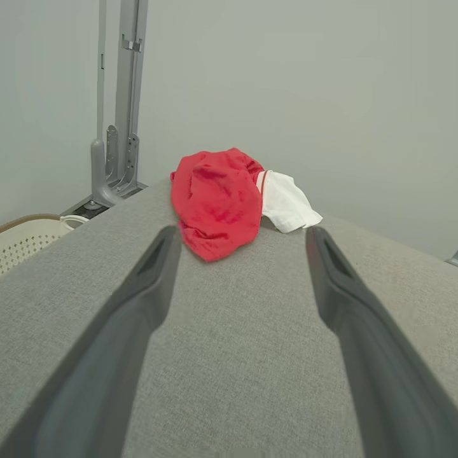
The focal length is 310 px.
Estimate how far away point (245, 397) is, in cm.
23.5
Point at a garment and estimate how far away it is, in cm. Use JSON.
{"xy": [289, 212], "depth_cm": 42.6}
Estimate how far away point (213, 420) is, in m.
0.219
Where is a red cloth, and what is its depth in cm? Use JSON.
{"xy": [215, 193], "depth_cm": 40.2}
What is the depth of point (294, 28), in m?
0.652
